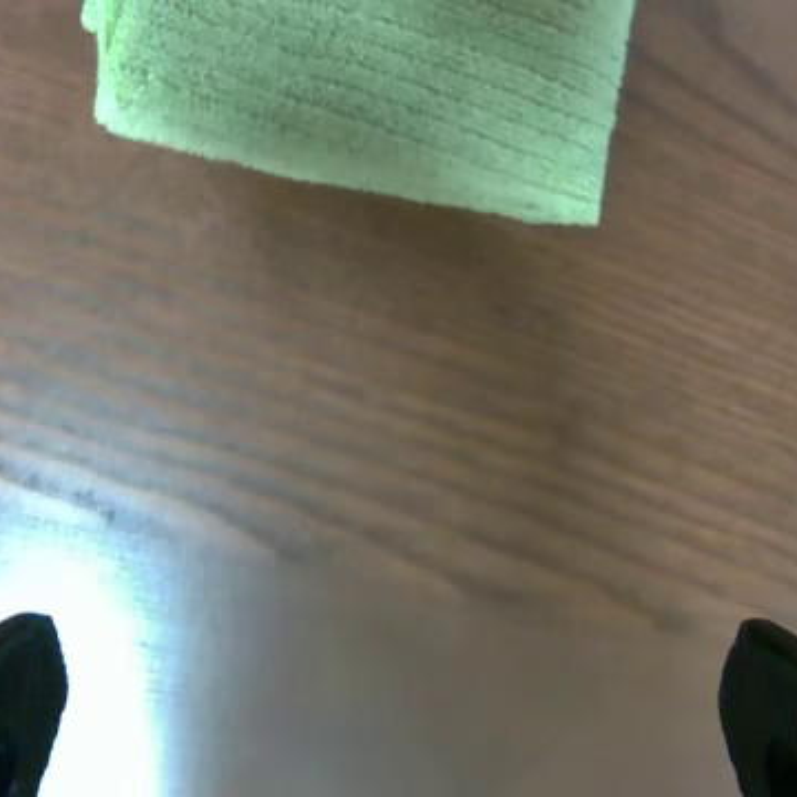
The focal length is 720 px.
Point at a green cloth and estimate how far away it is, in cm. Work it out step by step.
Pixel: (428, 100)
Opposite edges: (96, 112), (614, 112)
Size in the image = 614 − 96 = 518 px
Actual size ≈ 16.1 cm
Distance = focal length × actual size ÷ size in the image = 720 × 16.1 ÷ 518 = 22.4 cm
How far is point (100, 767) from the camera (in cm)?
25.7
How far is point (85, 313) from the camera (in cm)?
23.6
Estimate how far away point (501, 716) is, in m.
0.291
